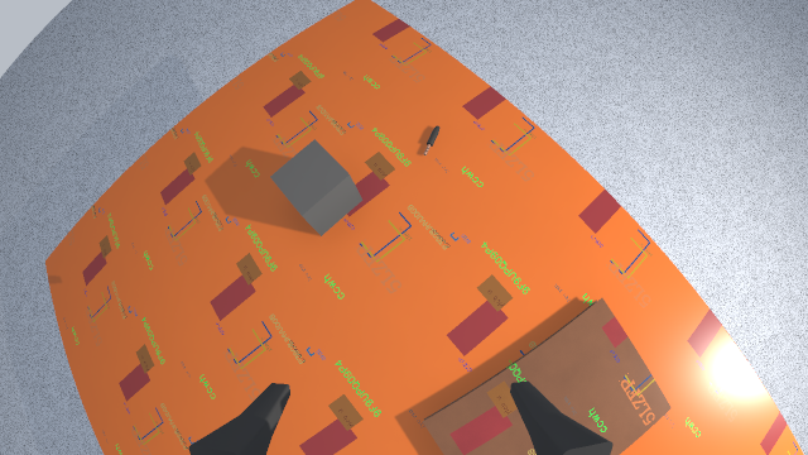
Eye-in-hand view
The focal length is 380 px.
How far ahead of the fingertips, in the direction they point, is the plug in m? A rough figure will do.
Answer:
0.30m
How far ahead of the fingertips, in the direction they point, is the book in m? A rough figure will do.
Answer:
0.16m
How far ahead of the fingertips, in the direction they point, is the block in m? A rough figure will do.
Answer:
0.23m
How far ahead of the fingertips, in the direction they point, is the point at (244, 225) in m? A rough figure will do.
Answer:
0.29m
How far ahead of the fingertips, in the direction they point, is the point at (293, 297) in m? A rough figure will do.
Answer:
0.25m
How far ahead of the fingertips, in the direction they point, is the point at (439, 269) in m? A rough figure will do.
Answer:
0.24m
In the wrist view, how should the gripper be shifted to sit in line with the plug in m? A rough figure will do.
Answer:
right by 0.04m, up by 0.12m
